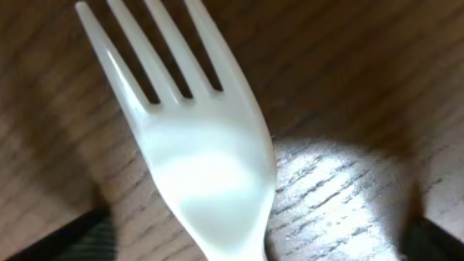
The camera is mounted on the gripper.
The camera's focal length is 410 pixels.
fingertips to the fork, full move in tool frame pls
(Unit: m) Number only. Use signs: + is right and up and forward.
(-0.010, 0.031, -0.003)
